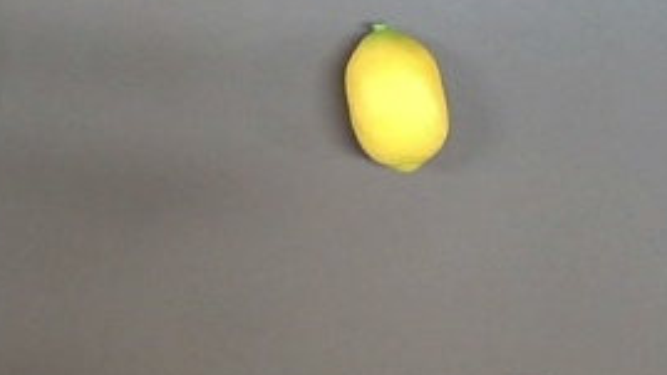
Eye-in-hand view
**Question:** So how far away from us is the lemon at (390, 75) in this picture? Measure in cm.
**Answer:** 56.2cm.

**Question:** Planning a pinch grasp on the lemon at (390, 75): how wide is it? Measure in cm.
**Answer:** 5.7cm.

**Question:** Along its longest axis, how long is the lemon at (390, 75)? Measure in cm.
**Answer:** 8.6cm.

